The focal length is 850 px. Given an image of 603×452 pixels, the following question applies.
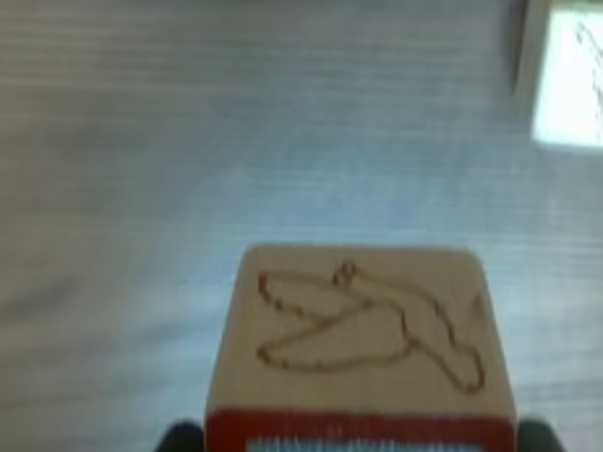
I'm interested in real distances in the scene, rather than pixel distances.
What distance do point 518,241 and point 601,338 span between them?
0.136ft

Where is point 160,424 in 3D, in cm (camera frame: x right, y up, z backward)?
(-4.4, -6.2, -27.2)

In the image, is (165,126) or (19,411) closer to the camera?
(165,126)

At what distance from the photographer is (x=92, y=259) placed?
0.247 meters

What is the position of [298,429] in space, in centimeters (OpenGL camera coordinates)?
(0.0, -1.8, -7.9)

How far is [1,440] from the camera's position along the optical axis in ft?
0.917

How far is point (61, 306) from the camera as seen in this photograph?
0.255 metres

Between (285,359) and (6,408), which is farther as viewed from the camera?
(6,408)

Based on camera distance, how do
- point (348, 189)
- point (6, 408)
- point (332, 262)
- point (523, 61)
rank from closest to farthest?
point (332, 262) → point (523, 61) → point (348, 189) → point (6, 408)

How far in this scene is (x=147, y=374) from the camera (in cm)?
26.3

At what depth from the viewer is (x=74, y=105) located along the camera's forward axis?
226 mm

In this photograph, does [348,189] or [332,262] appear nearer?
[332,262]

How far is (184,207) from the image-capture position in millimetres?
237

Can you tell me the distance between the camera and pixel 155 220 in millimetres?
240

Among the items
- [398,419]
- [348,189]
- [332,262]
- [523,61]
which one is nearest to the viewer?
[398,419]

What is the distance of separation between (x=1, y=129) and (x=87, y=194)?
2.8 centimetres

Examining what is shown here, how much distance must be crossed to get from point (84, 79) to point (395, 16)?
82 millimetres

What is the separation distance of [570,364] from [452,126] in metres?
0.084

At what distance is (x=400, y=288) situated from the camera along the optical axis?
96 millimetres

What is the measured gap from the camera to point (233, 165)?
230mm

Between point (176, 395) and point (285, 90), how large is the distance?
0.343 feet

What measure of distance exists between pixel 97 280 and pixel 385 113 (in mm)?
97

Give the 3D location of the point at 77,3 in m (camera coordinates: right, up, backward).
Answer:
(-0.056, 0.056, -0.213)
